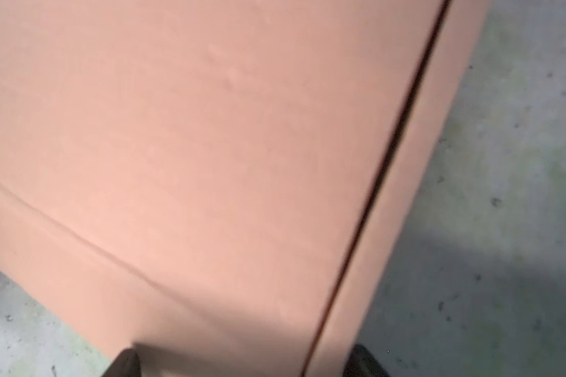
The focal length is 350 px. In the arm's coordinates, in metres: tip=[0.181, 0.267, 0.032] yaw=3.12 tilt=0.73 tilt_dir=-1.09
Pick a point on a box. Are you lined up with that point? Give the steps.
Box: pixel (214, 21)
Where the gripper would land, going straight down: (234, 365)
Offset right in the image ≈ 0.006 m (measured in the arm's xy plane; from this camera angle, the point appears left of the landing spot)
Offset up in the image ≈ 0.079 m
Image right, in the arm's axes = (cos(yaw), sin(yaw)) = (cos(3.12), sin(3.12)) = (-1.000, 0.022)
Image up, in the arm's axes = (-sin(yaw), cos(yaw)) = (-0.022, -1.000)
Move = offset right · image right + offset up · image up = 0.006 · (-1.000, 0.022) + 0.079 · (-0.022, -1.000) = (-0.008, -0.079) m
Goal = tip + move = (0.181, 0.267) + (-0.008, -0.079) = (0.173, 0.188) m
Distance to move = √((-0.008)² + (-0.079)²) = 0.079 m
Lined up (within 0.02 m)? 0.079 ≥ 0.02, so no
